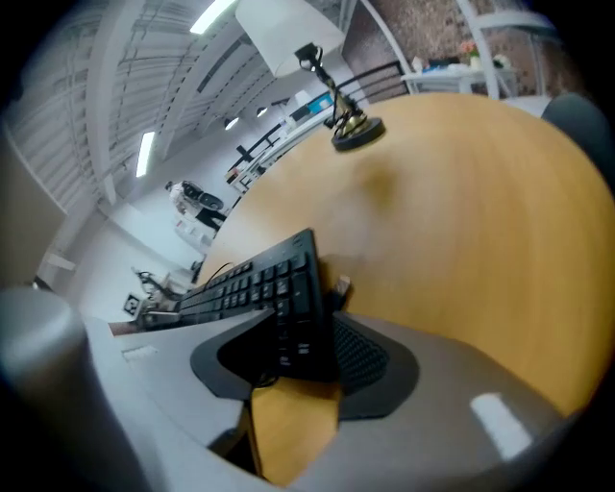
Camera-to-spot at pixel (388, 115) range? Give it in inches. 12
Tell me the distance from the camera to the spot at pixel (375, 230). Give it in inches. 5
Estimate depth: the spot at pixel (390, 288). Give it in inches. 4
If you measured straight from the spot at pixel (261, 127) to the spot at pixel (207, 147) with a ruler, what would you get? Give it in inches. 100
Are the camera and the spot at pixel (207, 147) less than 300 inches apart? yes
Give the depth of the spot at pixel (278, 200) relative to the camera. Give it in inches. 14
